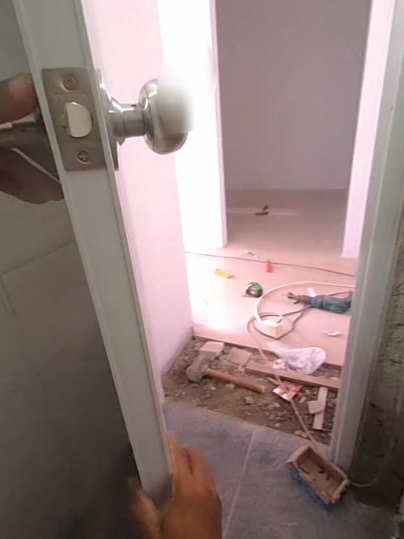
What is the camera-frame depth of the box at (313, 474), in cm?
90.5
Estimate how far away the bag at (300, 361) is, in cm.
132.9
